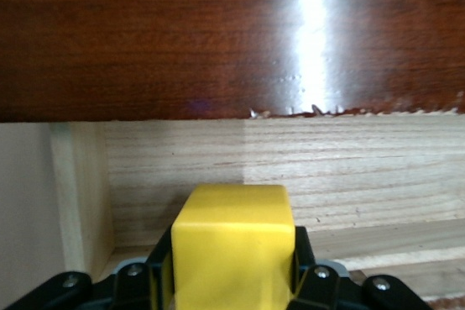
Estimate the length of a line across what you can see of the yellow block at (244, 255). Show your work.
True size ≈ 4.8 cm
Endpoints: (174, 255), (291, 255)
Apparent size = 291 - 174 = 117 px
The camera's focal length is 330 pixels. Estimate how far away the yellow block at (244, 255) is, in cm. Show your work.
Depth = focal length × true size / apparent size = 330 × 4.8 / 117 = 13.5 cm
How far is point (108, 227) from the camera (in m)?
0.212
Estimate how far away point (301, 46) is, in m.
0.137
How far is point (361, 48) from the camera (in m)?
0.141
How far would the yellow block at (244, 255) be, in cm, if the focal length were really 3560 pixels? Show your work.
Depth = focal length × true size / apparent size = 3560 × 4.8 / 117 = 146.1 cm
